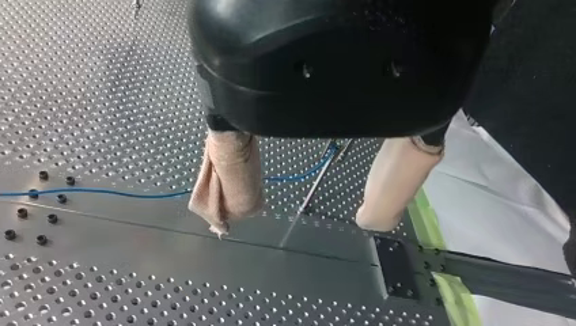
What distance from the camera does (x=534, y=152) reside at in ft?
3.21

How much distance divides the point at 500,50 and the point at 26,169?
1.06m

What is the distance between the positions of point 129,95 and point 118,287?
0.34m

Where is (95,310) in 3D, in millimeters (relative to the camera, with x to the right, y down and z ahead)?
(-195, 133, 410)

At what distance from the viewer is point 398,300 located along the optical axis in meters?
0.55

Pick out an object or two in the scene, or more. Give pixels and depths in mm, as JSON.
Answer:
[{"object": "thin post", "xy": [309, 194], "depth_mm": 587}]

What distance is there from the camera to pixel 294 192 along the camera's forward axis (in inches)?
24.84

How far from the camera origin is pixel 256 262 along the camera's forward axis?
20.28 inches

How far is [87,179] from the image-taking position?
1.689ft

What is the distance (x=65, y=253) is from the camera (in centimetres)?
44.0

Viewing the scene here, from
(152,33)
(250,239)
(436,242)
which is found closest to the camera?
(250,239)

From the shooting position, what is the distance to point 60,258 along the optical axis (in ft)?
1.42

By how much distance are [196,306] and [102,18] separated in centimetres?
61.0

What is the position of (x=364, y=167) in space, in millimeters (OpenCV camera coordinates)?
(129, -15, 739)

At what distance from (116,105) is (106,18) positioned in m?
0.27

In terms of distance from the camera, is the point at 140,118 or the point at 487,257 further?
the point at 487,257

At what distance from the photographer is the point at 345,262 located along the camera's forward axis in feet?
1.86

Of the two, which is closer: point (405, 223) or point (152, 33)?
point (405, 223)
